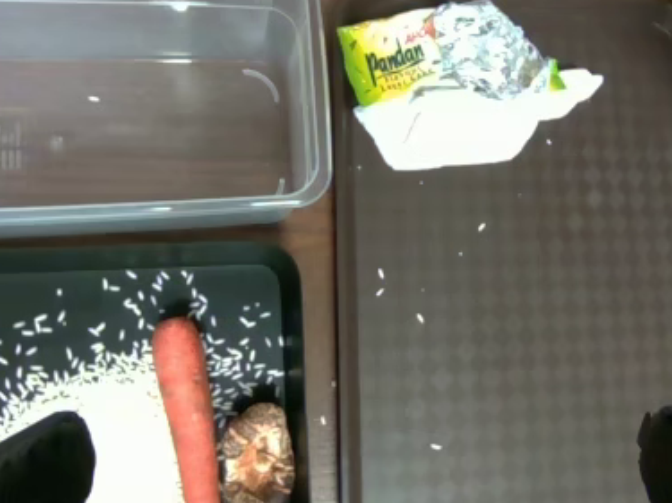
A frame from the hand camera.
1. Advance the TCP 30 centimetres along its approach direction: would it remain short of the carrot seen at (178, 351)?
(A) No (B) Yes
(A) No
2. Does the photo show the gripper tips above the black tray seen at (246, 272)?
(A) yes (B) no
(B) no
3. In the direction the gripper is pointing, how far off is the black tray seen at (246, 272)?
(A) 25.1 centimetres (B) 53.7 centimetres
(A) 25.1 centimetres
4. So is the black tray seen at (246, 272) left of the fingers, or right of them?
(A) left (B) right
(A) left
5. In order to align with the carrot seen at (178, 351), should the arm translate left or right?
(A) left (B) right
(A) left
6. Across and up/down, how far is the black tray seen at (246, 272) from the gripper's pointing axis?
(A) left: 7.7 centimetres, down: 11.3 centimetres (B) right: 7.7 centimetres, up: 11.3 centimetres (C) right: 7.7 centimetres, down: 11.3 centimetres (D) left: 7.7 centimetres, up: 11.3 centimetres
(A) left: 7.7 centimetres, down: 11.3 centimetres
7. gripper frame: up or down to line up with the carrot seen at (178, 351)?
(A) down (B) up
(A) down
